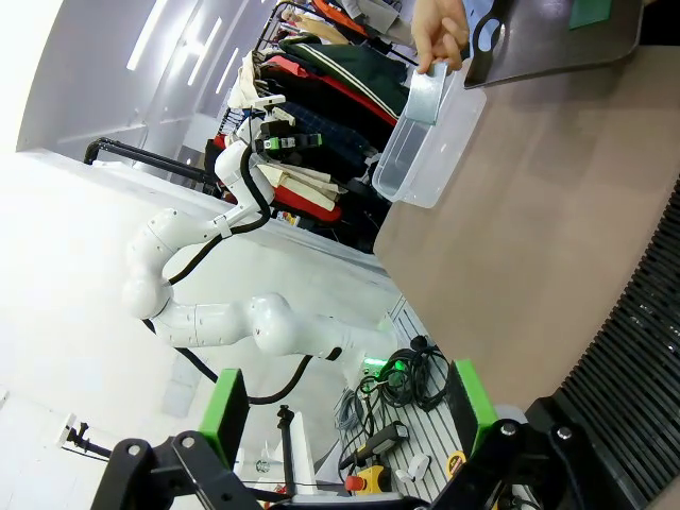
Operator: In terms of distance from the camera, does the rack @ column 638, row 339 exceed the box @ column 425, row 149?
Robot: no
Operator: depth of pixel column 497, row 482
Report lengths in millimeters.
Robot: 78 mm or so.
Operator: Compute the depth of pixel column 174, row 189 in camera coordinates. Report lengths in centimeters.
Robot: About 211.0 cm from the camera.
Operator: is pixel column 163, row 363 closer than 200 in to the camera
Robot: yes
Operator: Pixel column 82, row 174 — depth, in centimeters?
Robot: Its depth is about 169.1 cm.
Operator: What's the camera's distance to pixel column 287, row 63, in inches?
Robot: Roughly 66.7 in.
